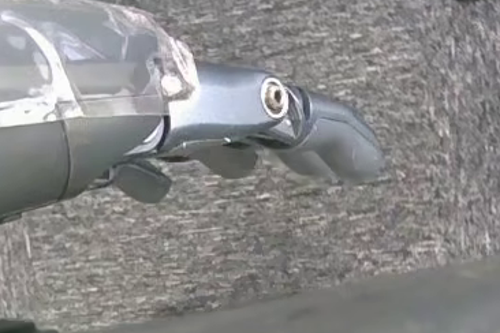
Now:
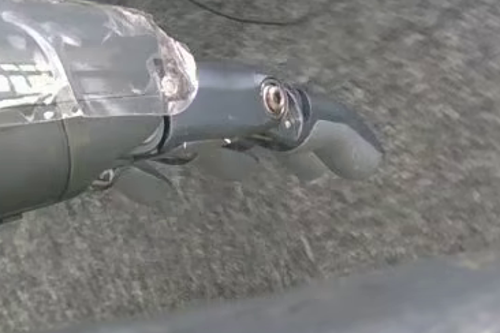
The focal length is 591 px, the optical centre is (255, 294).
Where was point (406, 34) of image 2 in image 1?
out of view
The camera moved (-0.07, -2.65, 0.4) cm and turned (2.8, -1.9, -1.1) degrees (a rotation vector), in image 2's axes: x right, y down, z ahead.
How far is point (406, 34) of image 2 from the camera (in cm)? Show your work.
In image 1: out of view, so can't triangulate
Depth ≈ 41.5 cm
